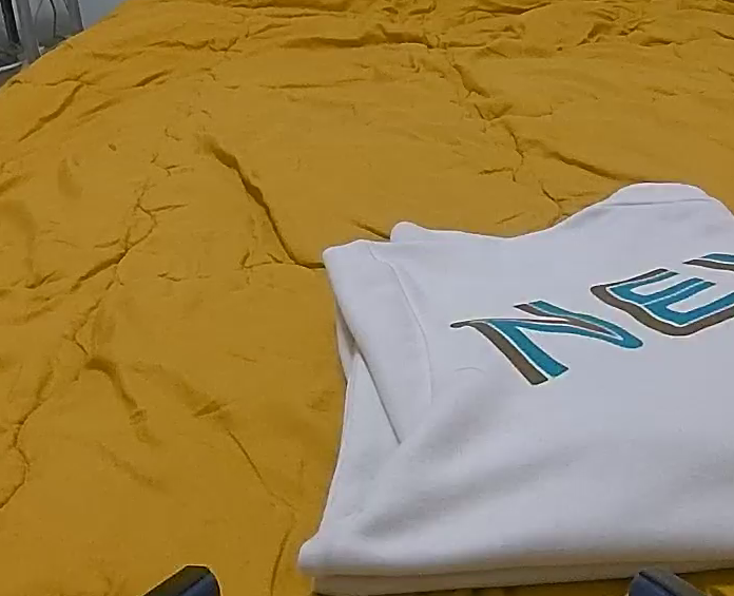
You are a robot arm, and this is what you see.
Relative to the camera, the point at (137, 318) sits at a depth of 49 centimeters.
Between the point at (345, 496) and the point at (645, 320), the nearer to the camera turns out to be the point at (345, 496).
The estimated depth of the point at (374, 189) from the camera is 67 centimeters.
From the viewpoint of this photo, the point at (648, 131) is 73 centimeters away.
